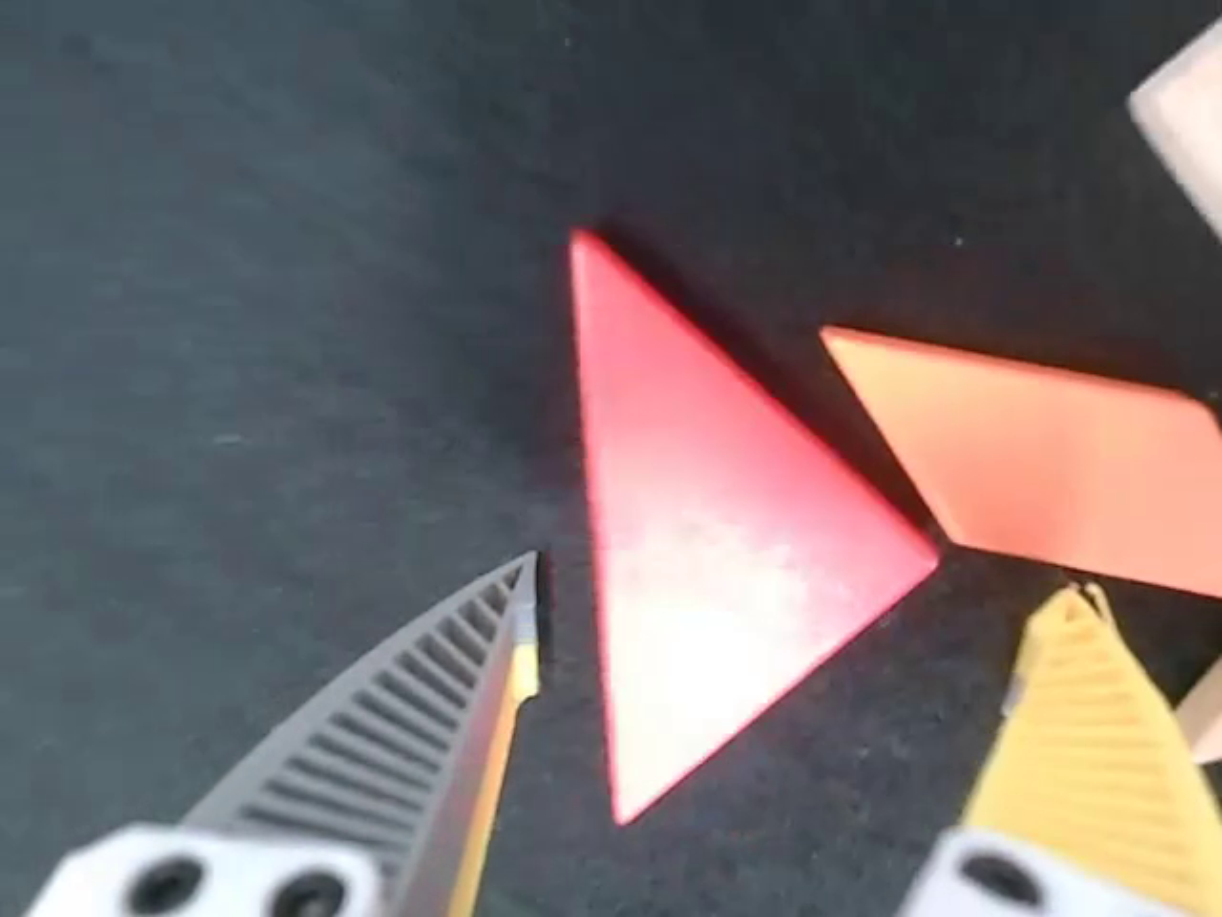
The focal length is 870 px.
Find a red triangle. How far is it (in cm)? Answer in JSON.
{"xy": [707, 554], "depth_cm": 12.8}
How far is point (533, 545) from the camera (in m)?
0.134
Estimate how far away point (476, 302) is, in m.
0.120
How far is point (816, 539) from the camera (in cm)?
12.5
